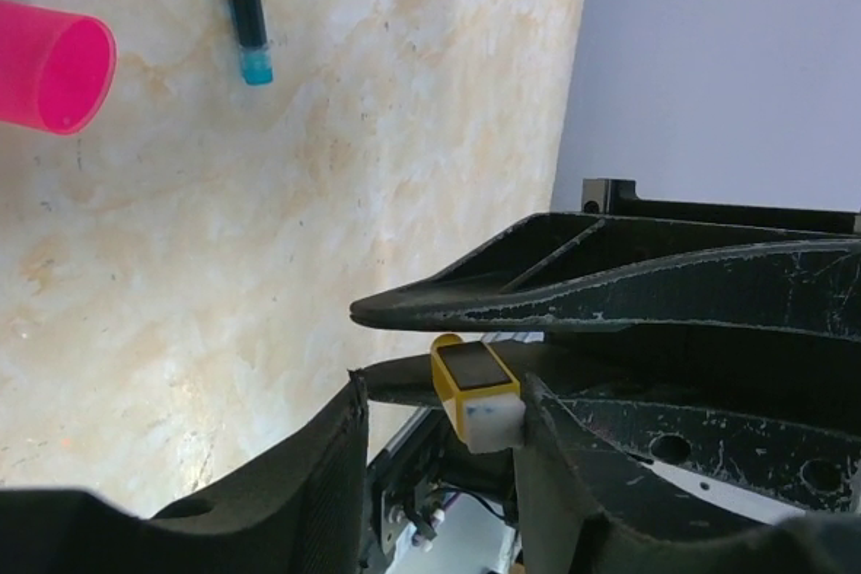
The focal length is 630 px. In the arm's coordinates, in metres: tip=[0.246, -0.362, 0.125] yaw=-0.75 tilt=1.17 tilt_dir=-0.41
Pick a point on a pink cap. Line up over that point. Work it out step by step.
Pink cap: at (28, 56)
Where the gripper would land: (414, 380)
Error right in the image ≈ -0.020 m
Error up in the image ≈ 0.073 m
Image right, in the arm's axes = (cos(yaw), sin(yaw)) = (cos(-0.75), sin(-0.75)) = (0.732, -0.682)
Image up, in the arm's axes = (-sin(yaw), cos(yaw)) = (0.682, 0.732)
Move = error right × image right + error up × image up = -0.020 × (0.732, -0.682) + 0.073 × (0.682, 0.732) = (0.035, 0.067) m
Goal = tip + move = (0.246, -0.362) + (0.035, 0.067) = (0.281, -0.295) m
Length of the move = √(0.035² + 0.067²) = 0.076 m
Lined up to begin with (within 0.02 m)? 0.076 ≥ 0.02, so no
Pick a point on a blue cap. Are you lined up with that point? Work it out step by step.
Blue cap: at (255, 60)
Where the gripper would land: (414, 380)
Error right in the image ≈ 0.068 m, after correcting for the viewing angle (in raw pixels, the point is left of the landing spot)
Error up in the image ≈ 0.055 m
Image right, in the arm's axes = (cos(yaw), sin(yaw)) = (cos(-0.75), sin(-0.75)) = (0.732, -0.682)
Image up, in the arm's axes = (-sin(yaw), cos(yaw)) = (0.682, 0.732)
Move = error right × image right + error up × image up = 0.068 × (0.732, -0.682) + 0.055 × (0.682, 0.732) = (0.087, -0.006) m
Goal = tip + move = (0.246, -0.362) + (0.087, -0.006) = (0.333, -0.368) m
Length of the move = √(0.087² + (-0.006)²) = 0.087 m
Lined up (within 0.02 m)? 0.087 ≥ 0.02, so no
